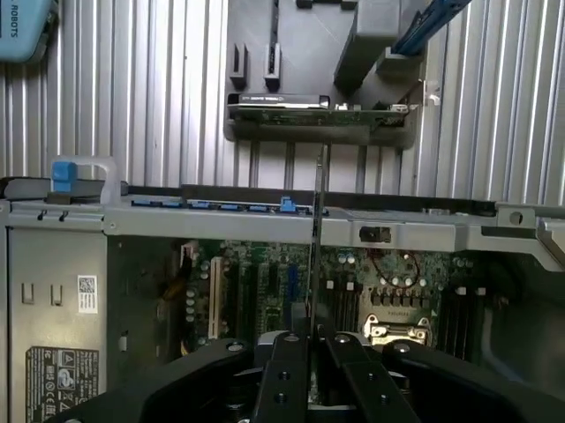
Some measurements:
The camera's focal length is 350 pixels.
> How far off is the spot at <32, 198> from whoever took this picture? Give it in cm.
24.6
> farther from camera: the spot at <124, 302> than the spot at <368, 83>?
No.
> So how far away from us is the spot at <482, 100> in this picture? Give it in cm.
37.6
